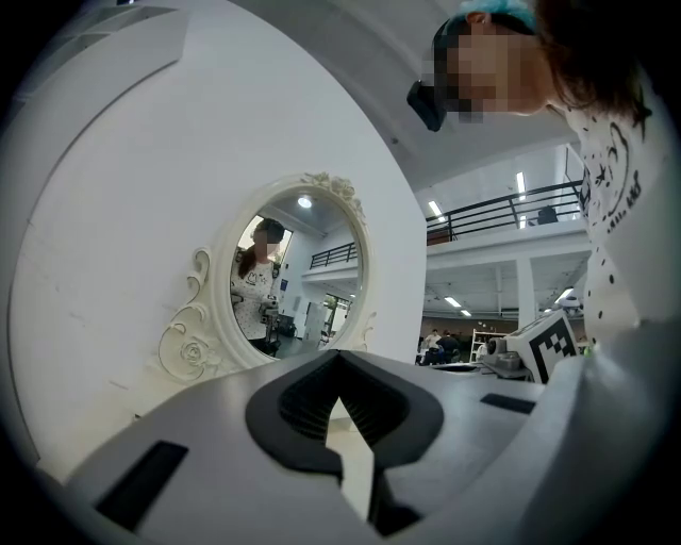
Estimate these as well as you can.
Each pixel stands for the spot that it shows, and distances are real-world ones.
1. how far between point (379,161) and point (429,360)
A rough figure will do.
Around 515 cm.
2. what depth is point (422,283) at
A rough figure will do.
About 106 cm.
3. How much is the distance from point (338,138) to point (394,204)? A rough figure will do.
Roughly 47 cm in a straight line.
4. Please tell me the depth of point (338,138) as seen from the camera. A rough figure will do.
I'd estimate 64 cm.
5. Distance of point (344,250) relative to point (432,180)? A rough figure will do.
Straight line: 519 cm.
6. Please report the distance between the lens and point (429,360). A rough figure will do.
It's roughly 406 cm from the lens.
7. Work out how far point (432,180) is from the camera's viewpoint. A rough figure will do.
Estimated at 408 cm.
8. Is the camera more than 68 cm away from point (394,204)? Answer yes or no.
Yes
